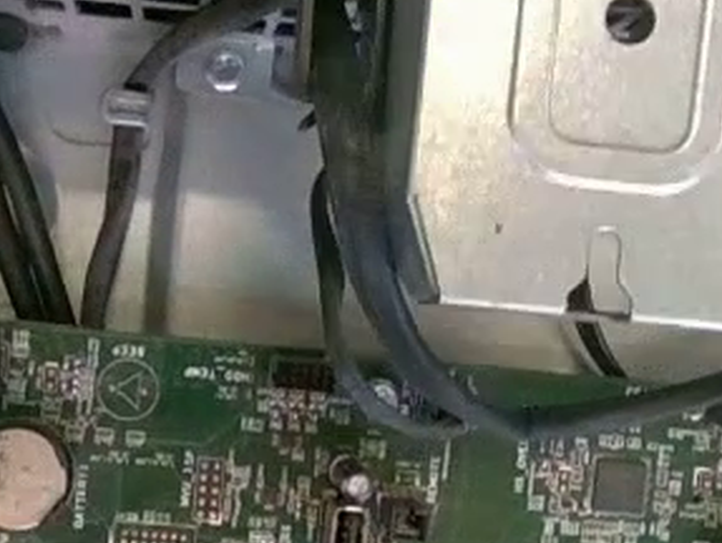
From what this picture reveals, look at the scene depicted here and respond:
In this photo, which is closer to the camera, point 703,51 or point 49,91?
point 703,51

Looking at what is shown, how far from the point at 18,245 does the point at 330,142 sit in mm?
96

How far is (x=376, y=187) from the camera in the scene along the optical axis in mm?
132

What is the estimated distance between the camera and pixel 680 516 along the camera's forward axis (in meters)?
0.214

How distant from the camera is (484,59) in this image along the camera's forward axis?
123 mm

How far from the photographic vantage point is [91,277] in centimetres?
20.5

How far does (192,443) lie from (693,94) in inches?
4.49

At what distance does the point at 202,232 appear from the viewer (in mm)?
212

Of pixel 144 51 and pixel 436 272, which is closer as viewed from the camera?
pixel 436 272

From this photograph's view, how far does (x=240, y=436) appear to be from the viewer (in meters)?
0.198

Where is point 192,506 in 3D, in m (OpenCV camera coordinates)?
(-0.034, 0.047, 0.196)

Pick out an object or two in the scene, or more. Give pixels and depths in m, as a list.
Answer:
- coin battery (18, 473): 0.184 m
- metal drive cage (620, 64): 0.126 m

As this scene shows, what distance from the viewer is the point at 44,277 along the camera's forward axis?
0.203 meters

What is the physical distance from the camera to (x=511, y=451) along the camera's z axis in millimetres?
208

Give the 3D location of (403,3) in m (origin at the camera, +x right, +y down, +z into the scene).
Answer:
(0.005, -0.033, 0.131)

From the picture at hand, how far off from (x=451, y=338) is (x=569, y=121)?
9.8cm

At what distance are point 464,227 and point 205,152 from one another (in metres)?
0.103
